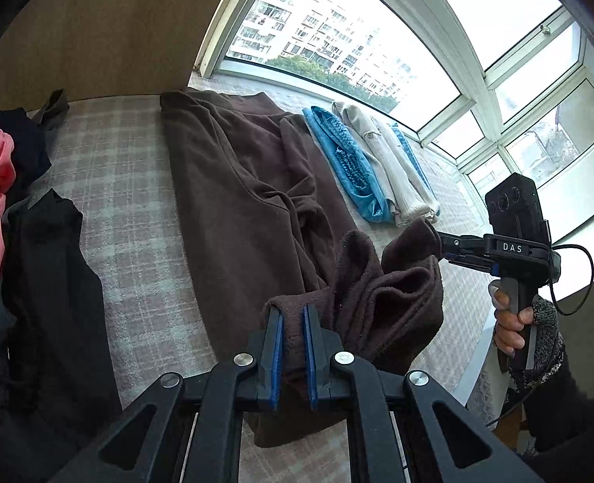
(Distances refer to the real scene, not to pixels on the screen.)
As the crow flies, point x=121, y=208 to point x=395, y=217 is 36.2 centimeters.
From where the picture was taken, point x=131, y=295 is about 14.3 centimeters away.
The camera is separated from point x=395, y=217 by 35.9 centimeters.
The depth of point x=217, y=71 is 32.9 centimeters.
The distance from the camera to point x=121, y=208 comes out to 16.4 centimeters.
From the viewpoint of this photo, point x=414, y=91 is 62.9 centimeters away.
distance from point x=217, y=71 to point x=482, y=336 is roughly 81.7 centimeters
